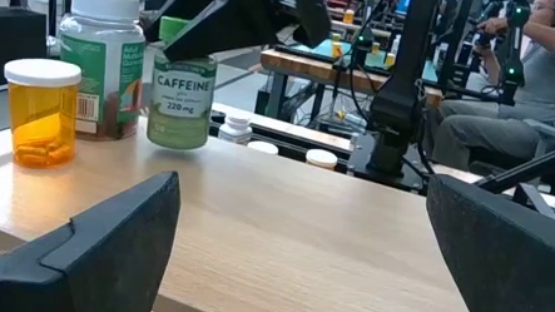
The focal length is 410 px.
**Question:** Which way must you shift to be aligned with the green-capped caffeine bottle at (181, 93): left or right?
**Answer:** left

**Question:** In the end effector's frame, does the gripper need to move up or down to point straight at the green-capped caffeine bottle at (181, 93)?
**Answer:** down

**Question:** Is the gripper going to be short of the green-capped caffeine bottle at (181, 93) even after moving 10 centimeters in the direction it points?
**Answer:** yes

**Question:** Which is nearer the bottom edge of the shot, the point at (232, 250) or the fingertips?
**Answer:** the point at (232, 250)

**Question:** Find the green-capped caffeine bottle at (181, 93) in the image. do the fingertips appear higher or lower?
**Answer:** lower

